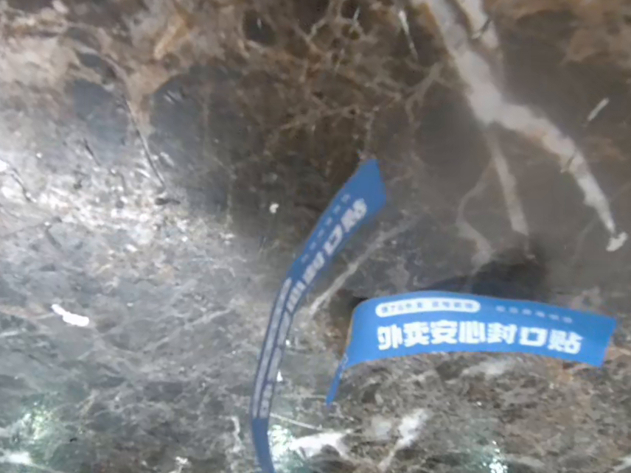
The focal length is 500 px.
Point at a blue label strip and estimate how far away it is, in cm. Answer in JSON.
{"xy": [420, 323], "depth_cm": 13.3}
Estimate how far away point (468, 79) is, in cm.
10.3
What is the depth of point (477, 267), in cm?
12.5
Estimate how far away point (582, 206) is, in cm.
11.7
